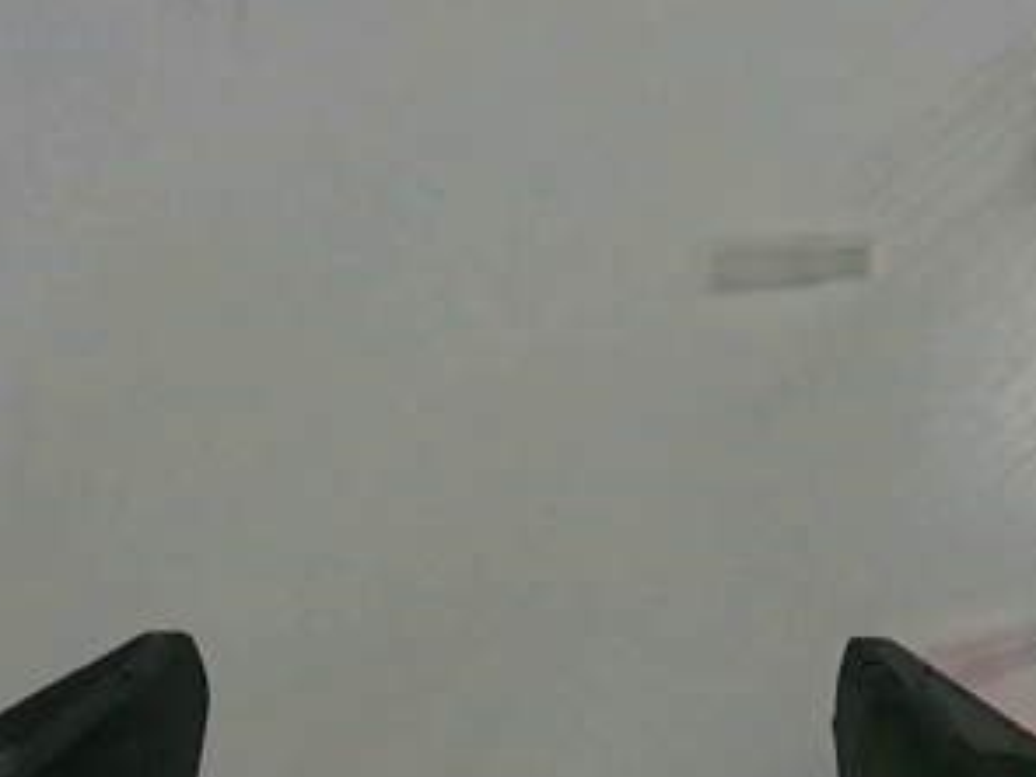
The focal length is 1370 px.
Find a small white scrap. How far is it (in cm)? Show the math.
Pixel: (754, 260)
Endpoints: (711, 267), (868, 258)
Apparent size = sqrt((868 - 711)**2 + (267 - 258)**2) = 157 px
Real size ~ 3.3 cm
Depth = focal length * real size / apparent size = 1370 * 3.3 / 157 = 28.8 cm
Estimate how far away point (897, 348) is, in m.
0.28
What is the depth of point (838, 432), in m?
0.28
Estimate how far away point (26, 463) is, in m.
0.34
